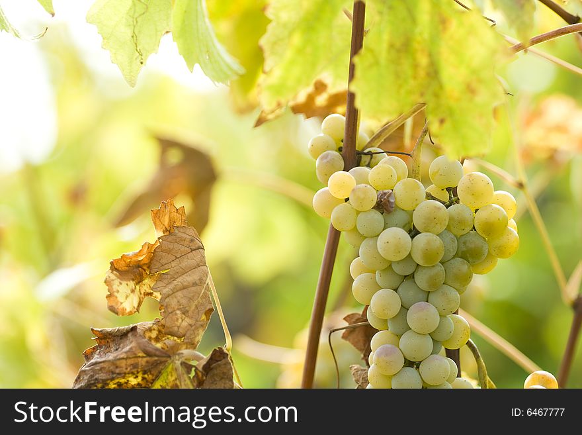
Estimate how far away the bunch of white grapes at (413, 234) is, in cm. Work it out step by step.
Edges: (375, 144), (375, 387)
Real span: about 13.1 cm
Span in pixels = 387 - 144 = 243 px
Focal length: about 1690 px
Depth = focal length * real span / span in pixels = 1690 * 13.1 / 243 = 91.1 cm
